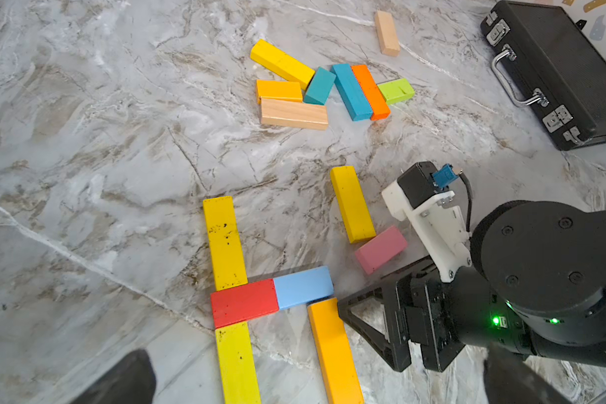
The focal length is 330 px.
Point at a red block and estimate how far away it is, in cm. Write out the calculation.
Pixel: (245, 303)
Endpoints: (212, 310), (276, 294)
Span in pixels = sqrt((276 - 212)**2 + (310 - 294)**2) = 66 px
True span ~ 5.9 cm
Distance from the camera = focal length * true span / span in pixels = 330 * 5.9 / 66 = 29.5 cm
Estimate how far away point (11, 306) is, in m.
0.274
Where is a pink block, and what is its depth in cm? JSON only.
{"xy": [387, 244], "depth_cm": 38.7}
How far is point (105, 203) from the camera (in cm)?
33.1
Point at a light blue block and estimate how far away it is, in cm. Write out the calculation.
Pixel: (308, 286)
Endpoints: (276, 294), (331, 280)
Span in pixels = sqrt((331 - 276)**2 + (294 - 280)**2) = 57 px
True span ~ 5.7 cm
Distance from the camera = focal length * true span / span in pixels = 330 * 5.7 / 57 = 33.0 cm
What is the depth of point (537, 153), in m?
0.569
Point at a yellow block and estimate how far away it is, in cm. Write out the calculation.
Pixel: (354, 211)
Endpoints: (341, 166), (363, 239)
Span in pixels = sqrt((363 - 341)**2 + (239 - 166)**2) = 76 px
True span ~ 8.8 cm
Distance from the camera = focal length * true span / span in pixels = 330 * 8.8 / 76 = 38.2 cm
